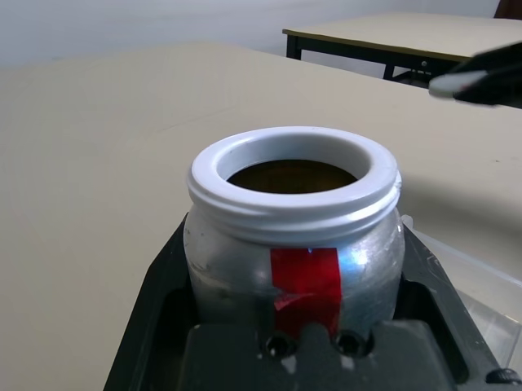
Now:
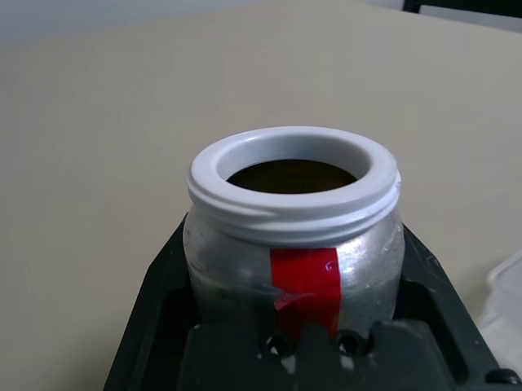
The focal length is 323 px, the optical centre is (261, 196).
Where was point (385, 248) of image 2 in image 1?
on the gripper
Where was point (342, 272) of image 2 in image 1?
moved
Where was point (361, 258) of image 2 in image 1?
moved
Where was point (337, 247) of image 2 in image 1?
moved
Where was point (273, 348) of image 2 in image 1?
on the gripper
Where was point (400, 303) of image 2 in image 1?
on the gripper
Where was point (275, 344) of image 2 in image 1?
on the gripper
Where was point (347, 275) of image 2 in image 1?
moved
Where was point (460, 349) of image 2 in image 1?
on the gripper
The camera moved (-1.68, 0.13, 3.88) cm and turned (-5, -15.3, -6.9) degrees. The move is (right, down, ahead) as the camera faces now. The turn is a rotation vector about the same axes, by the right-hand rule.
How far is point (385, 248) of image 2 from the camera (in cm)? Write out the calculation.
In image 1: it moves with the camera, so can't triangulate
Depth ≈ 7.7 cm
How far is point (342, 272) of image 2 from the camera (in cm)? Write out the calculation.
In image 1: it moved, so can't triangulate
Depth ≈ 7.1 cm
